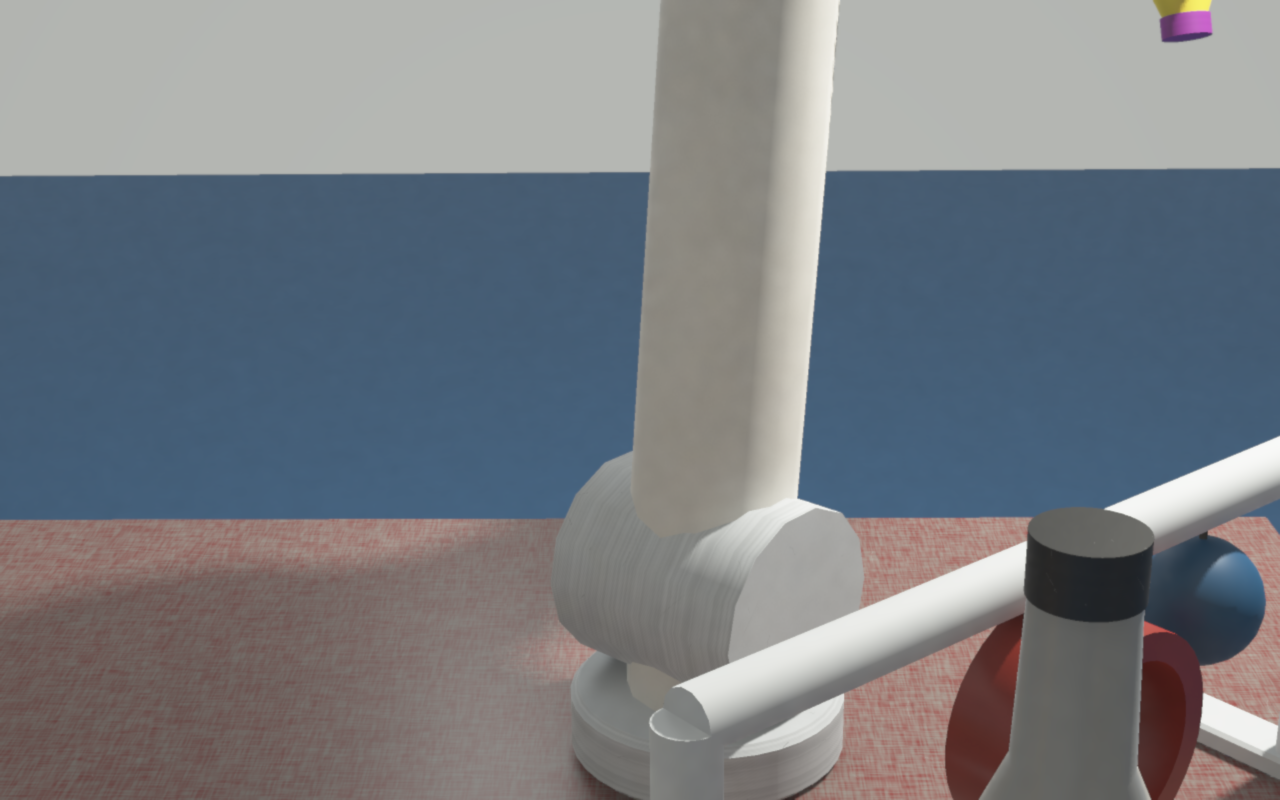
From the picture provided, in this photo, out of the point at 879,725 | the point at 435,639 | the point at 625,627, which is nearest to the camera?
the point at 625,627

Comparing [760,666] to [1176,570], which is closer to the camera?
[760,666]

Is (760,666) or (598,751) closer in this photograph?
(760,666)

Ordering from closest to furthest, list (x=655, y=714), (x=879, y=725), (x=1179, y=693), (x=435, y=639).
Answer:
(x=655, y=714) → (x=1179, y=693) → (x=879, y=725) → (x=435, y=639)

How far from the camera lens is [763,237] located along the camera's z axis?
826 millimetres

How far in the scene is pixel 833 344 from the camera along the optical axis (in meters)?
3.61

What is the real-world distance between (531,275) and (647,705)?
3218 mm

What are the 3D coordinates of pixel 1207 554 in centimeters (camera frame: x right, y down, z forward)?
(23.9, 6.5, 78.2)

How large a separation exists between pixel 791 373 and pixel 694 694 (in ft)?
0.90

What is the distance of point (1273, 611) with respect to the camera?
107.1 cm

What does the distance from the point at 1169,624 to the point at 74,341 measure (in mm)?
3204

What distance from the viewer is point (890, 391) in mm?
3358

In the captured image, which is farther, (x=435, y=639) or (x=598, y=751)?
(x=435, y=639)

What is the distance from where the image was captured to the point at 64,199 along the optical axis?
478.9 cm

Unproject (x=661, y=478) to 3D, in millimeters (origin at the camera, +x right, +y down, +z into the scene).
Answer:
(10, 37, 865)

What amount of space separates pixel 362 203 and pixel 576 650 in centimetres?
379.6

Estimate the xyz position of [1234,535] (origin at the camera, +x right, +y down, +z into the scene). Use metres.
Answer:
(0.376, 0.086, 1.171)

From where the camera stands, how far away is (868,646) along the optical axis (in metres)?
0.65

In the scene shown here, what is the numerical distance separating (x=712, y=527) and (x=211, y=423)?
250.4cm

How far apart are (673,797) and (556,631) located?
1.474 feet

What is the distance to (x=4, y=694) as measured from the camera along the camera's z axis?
0.99 metres

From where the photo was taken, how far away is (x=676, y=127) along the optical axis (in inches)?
32.49

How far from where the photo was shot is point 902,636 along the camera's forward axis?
2.161 feet
